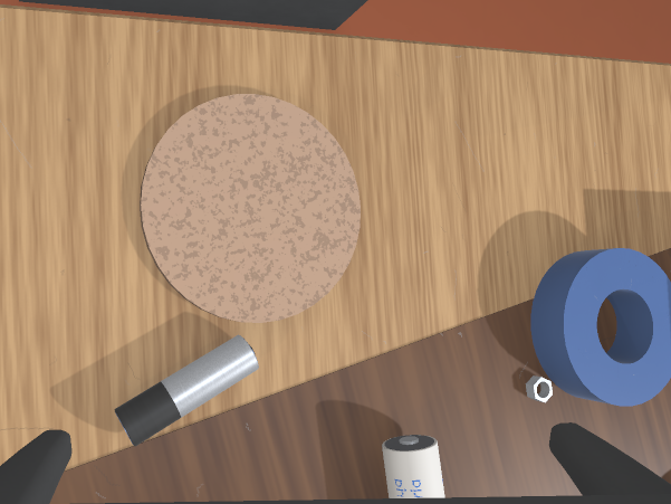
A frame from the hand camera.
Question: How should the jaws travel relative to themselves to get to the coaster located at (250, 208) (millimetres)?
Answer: left: 13 mm, up: 15 mm, forward: 125 mm

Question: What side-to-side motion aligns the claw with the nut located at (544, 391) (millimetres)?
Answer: right: 114 mm

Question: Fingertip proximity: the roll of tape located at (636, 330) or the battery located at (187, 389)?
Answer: the battery

